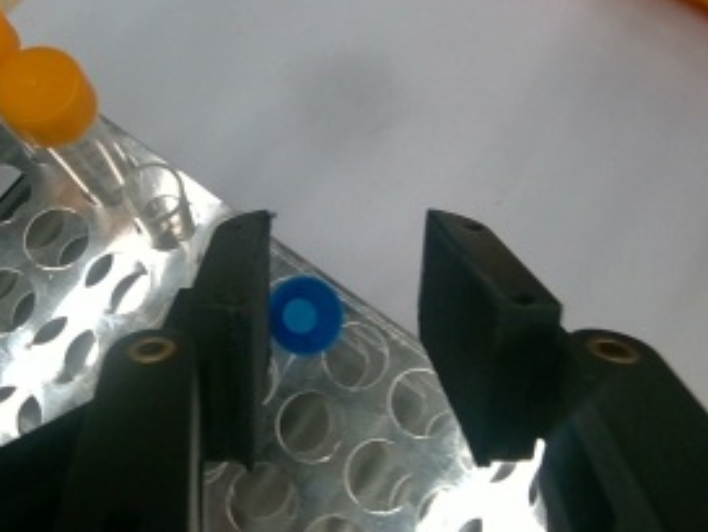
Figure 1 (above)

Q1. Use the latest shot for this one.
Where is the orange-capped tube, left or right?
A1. left

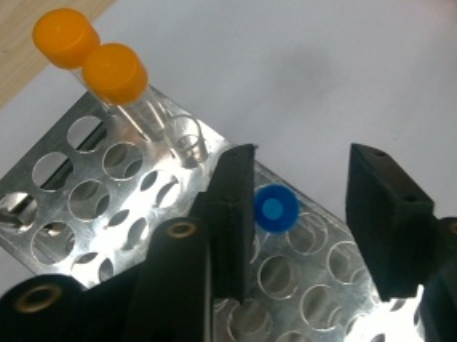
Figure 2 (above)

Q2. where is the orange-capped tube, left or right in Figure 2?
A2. left

